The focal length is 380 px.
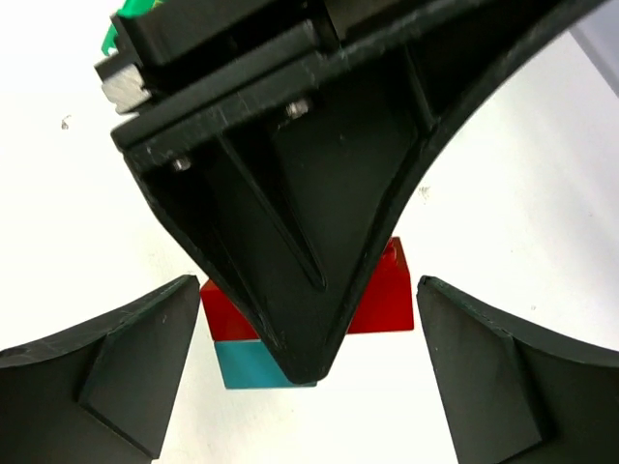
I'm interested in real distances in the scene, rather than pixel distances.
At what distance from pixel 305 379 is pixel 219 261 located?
0.149 ft

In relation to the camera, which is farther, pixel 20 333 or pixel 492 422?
pixel 20 333

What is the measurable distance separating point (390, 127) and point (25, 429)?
87 millimetres

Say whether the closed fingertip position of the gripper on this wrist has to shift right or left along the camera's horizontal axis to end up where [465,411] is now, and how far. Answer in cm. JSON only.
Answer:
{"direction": "right", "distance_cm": 4.4}

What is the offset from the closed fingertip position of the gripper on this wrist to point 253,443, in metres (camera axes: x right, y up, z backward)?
(-0.040, -0.144, -0.144)

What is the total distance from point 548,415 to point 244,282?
0.238 feet

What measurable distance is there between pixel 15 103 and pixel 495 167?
0.480 metres

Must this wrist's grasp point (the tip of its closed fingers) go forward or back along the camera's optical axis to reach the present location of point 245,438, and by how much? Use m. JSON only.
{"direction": "forward", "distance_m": 0.144}

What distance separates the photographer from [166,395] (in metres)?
0.118

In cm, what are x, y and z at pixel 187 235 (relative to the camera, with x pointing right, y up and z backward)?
(-2.8, -0.1, -8.9)

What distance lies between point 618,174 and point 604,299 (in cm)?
13.4

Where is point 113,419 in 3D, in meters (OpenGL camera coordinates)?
(-0.044, -0.043, -0.087)

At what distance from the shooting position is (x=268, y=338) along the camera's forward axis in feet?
0.354

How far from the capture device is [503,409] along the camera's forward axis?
8.3 cm

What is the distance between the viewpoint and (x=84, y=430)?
0.249 ft

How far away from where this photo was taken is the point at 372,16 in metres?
0.068

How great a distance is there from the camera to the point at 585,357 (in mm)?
68

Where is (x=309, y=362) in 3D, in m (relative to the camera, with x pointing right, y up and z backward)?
(0.001, -0.038, -0.110)

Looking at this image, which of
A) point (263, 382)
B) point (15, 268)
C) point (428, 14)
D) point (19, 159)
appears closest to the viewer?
point (428, 14)

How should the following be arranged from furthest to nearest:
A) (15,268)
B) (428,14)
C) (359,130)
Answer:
(15,268) > (359,130) > (428,14)

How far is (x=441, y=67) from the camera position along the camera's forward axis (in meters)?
0.072

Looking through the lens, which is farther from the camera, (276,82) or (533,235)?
(533,235)

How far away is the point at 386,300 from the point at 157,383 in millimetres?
72

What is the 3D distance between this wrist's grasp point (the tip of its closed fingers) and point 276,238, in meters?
0.056

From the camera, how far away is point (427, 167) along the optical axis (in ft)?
0.259

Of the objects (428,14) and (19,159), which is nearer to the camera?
(428,14)

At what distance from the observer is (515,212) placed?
1.191 feet
